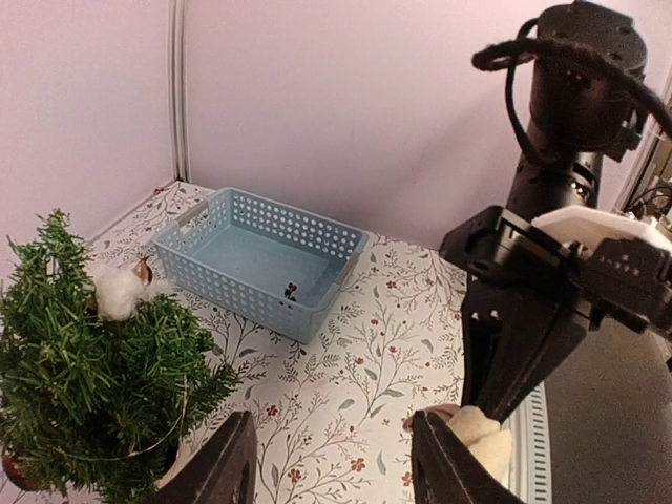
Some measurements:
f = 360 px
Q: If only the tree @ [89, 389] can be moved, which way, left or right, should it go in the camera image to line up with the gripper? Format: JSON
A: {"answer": "right"}
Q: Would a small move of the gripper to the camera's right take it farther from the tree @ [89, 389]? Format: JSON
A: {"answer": "yes"}
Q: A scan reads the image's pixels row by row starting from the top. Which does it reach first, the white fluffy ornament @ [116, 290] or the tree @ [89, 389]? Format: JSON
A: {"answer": "the white fluffy ornament"}
